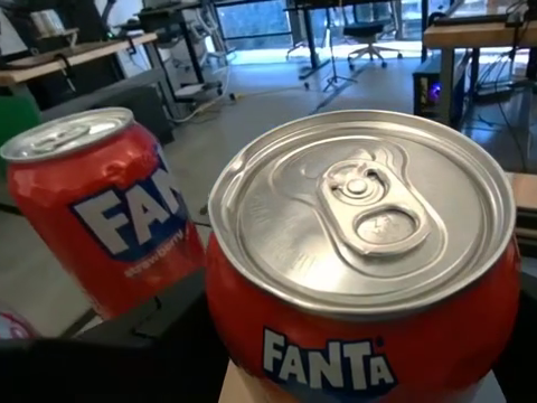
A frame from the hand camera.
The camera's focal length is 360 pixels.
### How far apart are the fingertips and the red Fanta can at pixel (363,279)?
Close to 5.3 cm.

